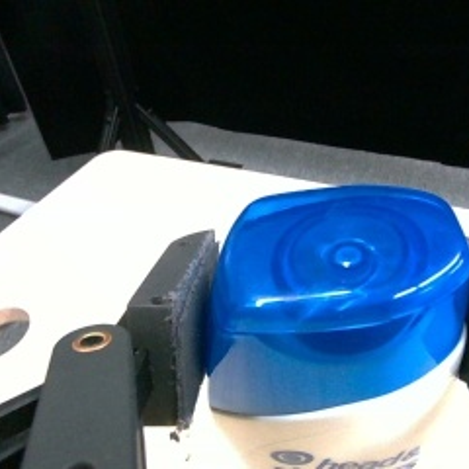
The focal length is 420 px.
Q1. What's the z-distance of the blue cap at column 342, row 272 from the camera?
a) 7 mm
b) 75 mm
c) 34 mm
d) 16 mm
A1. b)

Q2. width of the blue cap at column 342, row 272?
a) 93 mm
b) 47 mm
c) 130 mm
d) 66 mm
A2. b)

